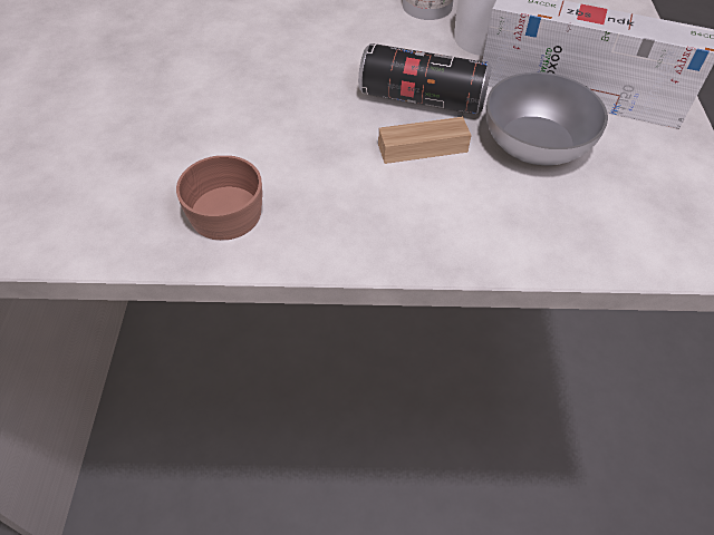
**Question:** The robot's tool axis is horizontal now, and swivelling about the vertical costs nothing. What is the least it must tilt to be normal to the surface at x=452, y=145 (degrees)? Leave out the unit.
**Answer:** 0

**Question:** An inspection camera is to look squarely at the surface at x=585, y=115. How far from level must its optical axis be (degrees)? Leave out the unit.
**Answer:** 28

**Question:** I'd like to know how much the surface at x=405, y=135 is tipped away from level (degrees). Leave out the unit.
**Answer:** 0

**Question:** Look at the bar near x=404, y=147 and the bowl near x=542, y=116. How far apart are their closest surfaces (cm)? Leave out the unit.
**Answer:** 1.8

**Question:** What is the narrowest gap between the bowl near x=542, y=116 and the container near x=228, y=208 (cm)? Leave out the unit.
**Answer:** 22.7

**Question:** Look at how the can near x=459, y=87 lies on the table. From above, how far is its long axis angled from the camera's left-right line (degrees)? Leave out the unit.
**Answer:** 15

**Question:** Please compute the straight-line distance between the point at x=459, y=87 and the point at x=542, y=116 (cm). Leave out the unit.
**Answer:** 9.9

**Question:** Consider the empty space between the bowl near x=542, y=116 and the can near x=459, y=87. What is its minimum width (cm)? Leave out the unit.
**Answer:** 0.6

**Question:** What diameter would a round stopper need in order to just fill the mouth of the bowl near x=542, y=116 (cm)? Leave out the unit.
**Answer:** 11.1

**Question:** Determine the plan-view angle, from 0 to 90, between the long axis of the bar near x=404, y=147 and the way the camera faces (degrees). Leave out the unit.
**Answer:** 78

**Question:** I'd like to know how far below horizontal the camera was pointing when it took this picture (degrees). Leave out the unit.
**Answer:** 53

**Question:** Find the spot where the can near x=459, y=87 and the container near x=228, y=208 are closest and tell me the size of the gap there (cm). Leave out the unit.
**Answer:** 16.8

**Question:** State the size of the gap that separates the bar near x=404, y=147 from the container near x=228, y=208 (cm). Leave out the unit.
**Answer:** 12.8

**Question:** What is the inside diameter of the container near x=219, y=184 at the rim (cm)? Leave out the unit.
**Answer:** 7.0

